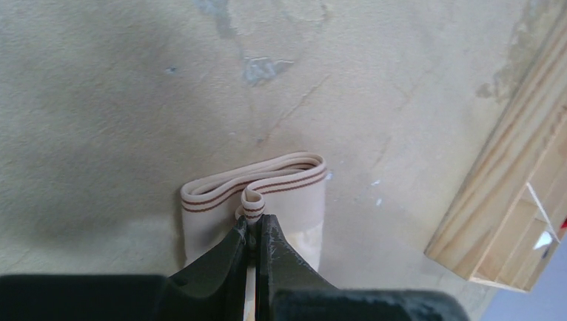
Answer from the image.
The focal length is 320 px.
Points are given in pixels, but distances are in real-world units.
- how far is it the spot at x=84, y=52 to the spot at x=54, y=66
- 1.0 centimetres
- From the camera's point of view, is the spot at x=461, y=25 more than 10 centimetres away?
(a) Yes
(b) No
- a
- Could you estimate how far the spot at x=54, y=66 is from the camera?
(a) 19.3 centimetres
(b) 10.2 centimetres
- b
